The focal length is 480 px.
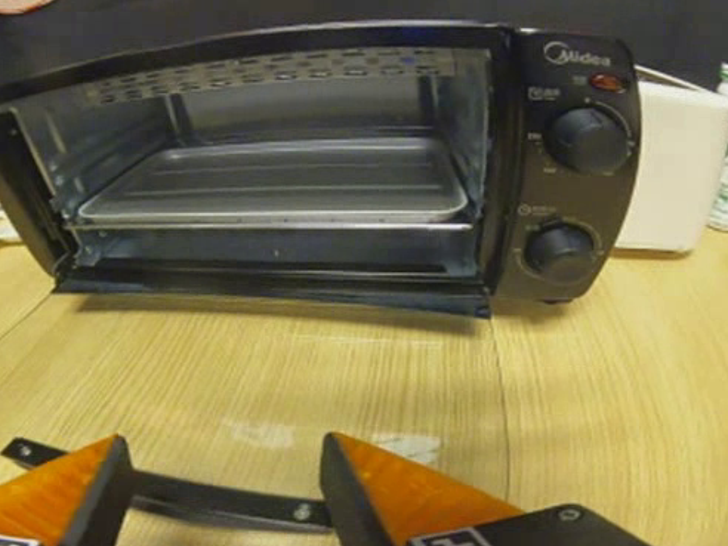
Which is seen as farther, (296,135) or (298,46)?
(296,135)

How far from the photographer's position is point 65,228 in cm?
27.0

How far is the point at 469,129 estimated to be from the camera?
0.24m

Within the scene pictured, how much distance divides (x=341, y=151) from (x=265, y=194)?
0.293 feet

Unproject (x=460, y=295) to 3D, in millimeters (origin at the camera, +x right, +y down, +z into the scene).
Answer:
(53, 13, 254)

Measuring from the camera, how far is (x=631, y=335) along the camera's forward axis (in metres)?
0.26

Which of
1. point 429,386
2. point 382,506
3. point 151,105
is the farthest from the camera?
point 151,105

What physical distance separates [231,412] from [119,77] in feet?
0.68

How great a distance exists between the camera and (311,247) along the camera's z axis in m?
0.27

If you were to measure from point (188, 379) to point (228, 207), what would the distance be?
0.375 ft

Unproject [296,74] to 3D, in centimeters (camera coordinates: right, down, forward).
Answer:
(-2.6, -10.3, 19.9)

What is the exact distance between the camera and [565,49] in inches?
6.38

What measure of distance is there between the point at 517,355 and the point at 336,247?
12.3 cm

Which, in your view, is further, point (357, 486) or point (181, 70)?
point (181, 70)

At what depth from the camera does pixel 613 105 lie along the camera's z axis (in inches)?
6.77

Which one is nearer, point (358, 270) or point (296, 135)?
point (358, 270)

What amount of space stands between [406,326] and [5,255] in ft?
1.30

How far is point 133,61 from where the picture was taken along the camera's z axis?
0.639 feet

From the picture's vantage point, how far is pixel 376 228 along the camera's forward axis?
249 millimetres

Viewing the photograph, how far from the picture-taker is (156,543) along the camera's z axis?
16.0cm

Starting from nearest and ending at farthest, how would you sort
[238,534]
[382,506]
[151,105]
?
[382,506] → [238,534] → [151,105]

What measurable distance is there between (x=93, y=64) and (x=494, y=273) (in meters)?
0.25

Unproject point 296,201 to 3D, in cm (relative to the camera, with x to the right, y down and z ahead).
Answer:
(-3.8, -4.6, 26.8)
